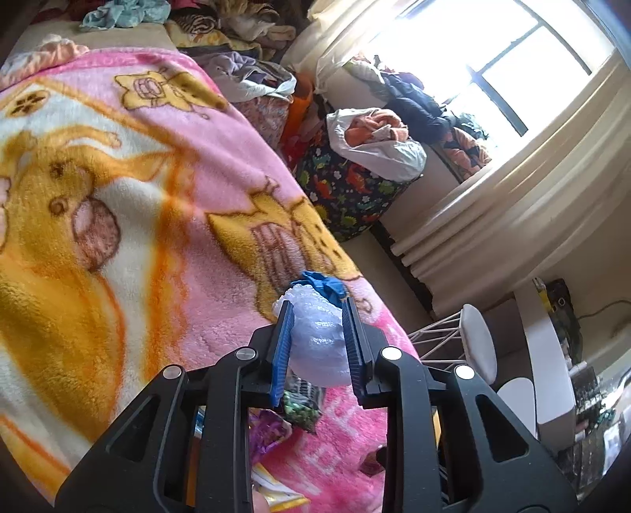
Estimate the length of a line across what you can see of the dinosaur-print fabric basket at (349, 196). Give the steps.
Actual size ≈ 49.3 cm
Opposite edges: (298, 163), (380, 215)
Size in pixels = √((380 - 298)² + (215 - 163)²) = 97 px
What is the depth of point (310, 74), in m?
1.23
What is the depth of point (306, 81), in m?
1.18
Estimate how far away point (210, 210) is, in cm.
22.5
